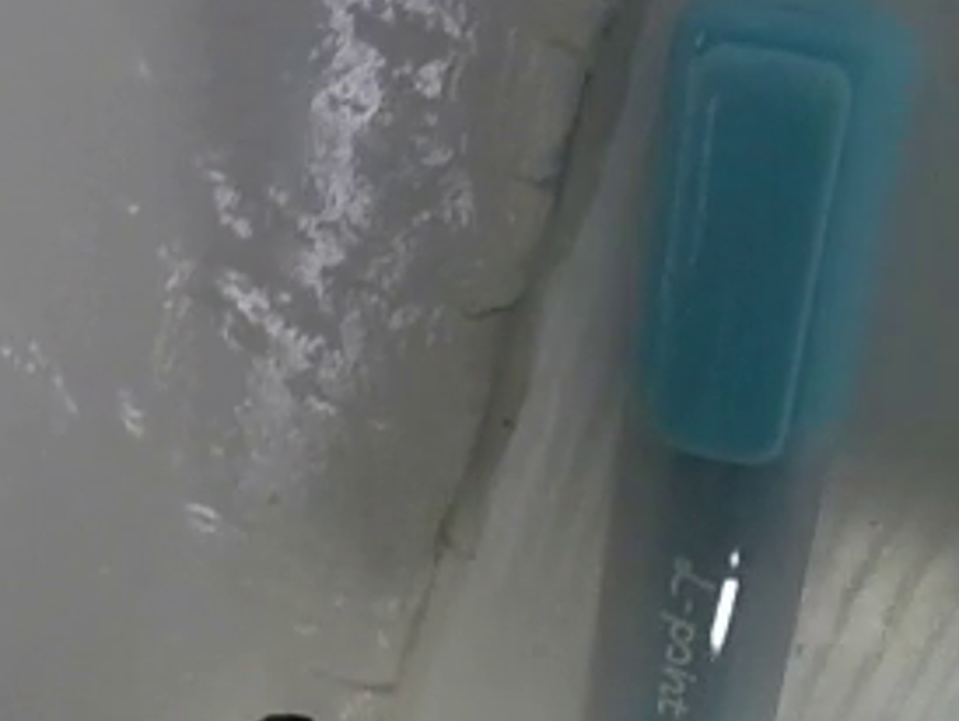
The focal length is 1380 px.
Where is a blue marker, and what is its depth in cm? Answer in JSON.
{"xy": [785, 78], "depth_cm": 13.0}
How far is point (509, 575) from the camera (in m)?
0.167
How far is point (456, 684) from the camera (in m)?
0.176
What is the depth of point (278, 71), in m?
0.143
